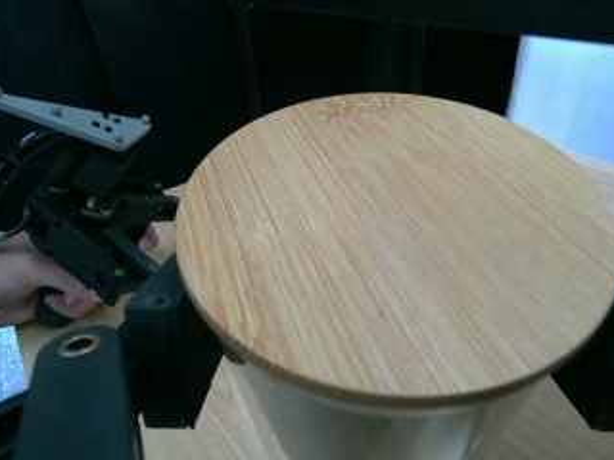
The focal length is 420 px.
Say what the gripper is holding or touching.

A jar with a round lid

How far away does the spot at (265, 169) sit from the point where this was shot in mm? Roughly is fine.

84 mm or so.

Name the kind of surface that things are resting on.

A light wooden surface

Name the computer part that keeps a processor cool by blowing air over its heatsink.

A fan

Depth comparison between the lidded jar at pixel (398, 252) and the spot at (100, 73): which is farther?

The spot at (100, 73) sits farther back.

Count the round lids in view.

There is one round lid.

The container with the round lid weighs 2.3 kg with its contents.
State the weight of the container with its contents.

The container weighs 2.3 kg with its contents.

